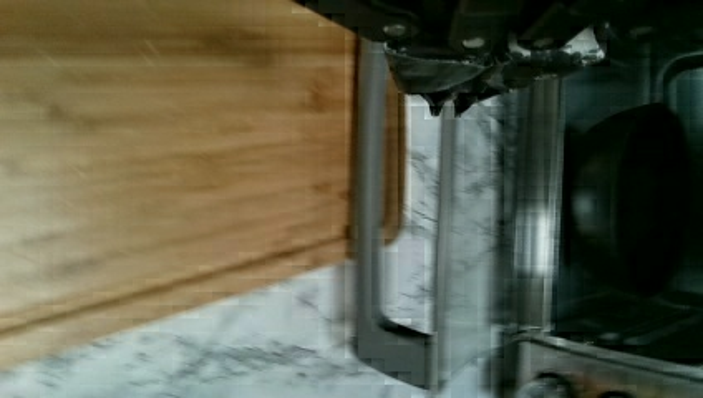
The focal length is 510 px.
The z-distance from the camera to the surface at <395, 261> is 39 cm.
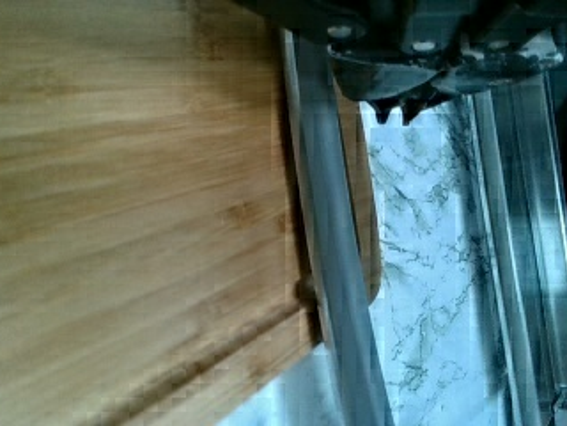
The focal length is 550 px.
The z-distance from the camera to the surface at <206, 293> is 15 cm.
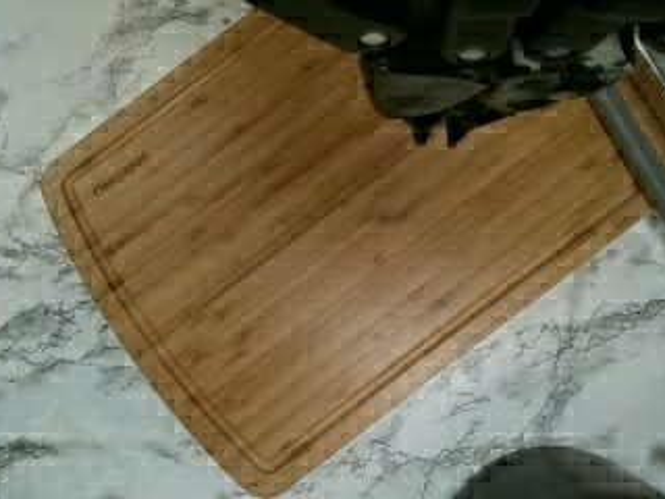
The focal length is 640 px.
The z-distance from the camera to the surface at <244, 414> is 45 cm.
